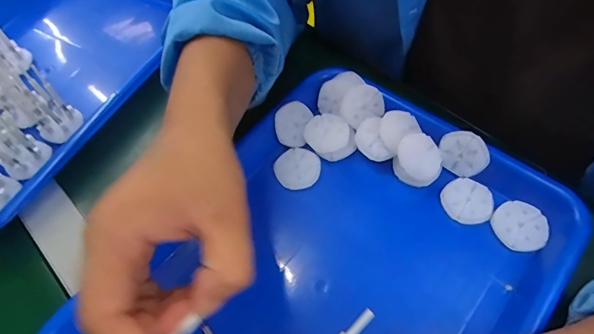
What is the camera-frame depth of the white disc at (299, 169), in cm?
34.3
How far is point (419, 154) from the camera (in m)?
0.319
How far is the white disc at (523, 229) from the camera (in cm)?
30.1
